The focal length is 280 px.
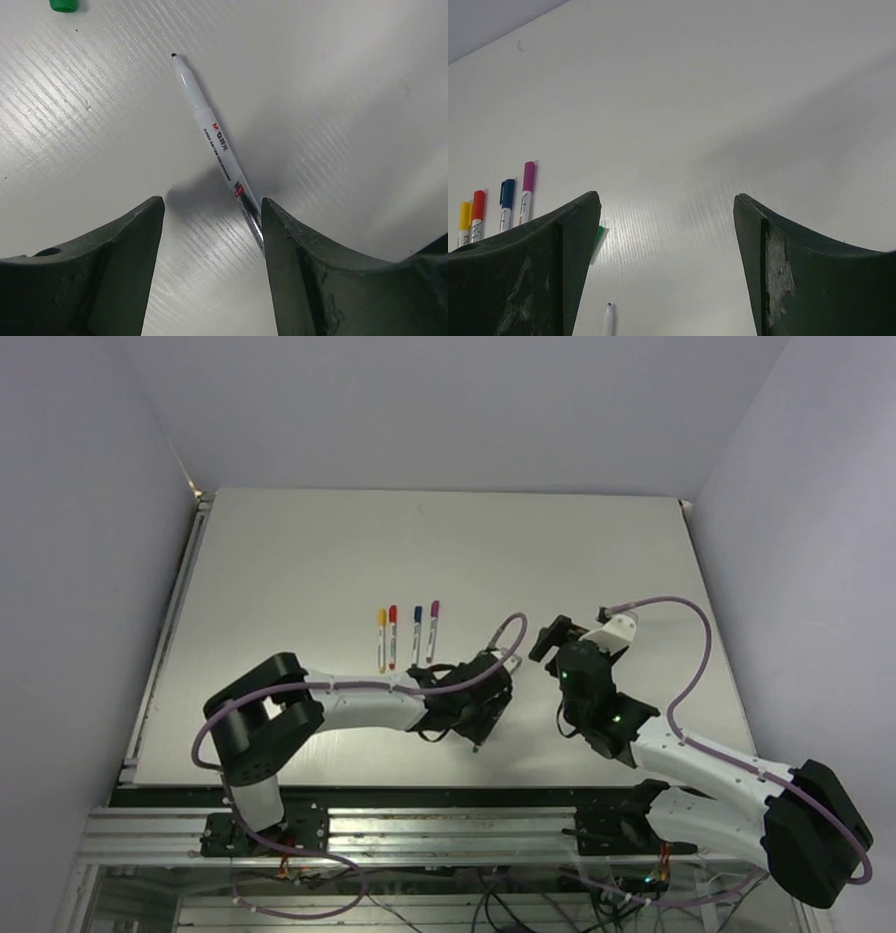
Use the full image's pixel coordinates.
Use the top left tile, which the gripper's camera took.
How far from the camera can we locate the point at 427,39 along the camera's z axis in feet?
0.455

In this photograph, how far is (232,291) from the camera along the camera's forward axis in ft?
0.577

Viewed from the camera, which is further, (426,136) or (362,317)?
(426,136)

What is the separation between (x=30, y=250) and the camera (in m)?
0.163

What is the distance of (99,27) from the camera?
0.132 meters

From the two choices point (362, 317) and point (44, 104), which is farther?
point (44, 104)

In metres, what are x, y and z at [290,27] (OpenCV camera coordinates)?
(0.033, -0.071, 0.135)

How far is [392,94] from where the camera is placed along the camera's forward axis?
14.6 centimetres

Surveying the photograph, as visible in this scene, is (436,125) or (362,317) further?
(436,125)

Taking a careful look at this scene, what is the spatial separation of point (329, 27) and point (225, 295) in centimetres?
16.6

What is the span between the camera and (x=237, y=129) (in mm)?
148

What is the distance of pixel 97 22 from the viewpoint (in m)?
0.131

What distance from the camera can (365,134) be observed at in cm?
15.1

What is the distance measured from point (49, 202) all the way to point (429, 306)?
17.4cm

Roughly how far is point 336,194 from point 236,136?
0.068 meters

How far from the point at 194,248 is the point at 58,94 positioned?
0.112m

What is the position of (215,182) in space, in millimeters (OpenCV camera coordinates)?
(-4, 7, 155)
